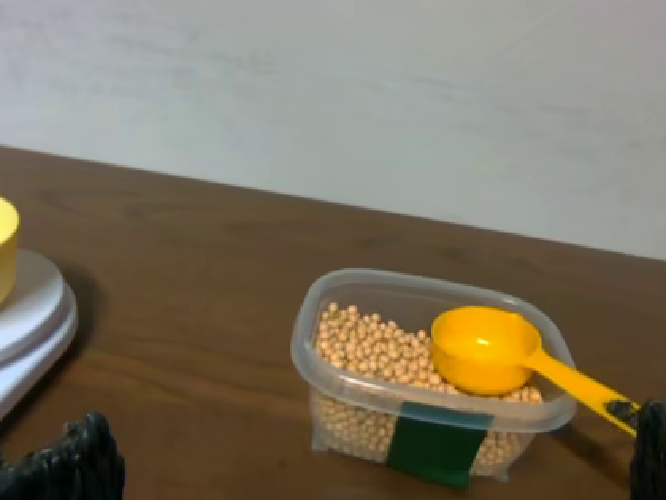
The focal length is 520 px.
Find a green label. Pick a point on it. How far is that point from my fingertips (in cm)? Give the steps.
Where the fingertips would meet: at (365, 472), depth ≈ 9.5 cm
Green label: at (432, 451), depth ≈ 28.0 cm
Forward = object depth - fingertip depth = 28.0 - 9.5 = 18.5 cm
Right of the fingertips ≈ 3.6 cm
Down from the fingertips ≈ 5.7 cm
Distance = √(forward² + right² + down²) = √(18.5² + 3.6² + 5.7²) = 19.7 cm
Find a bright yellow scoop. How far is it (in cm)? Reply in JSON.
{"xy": [489, 348], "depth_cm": 32.2}
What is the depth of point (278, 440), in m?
0.304
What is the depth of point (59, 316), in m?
0.323
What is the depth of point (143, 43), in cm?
53.7
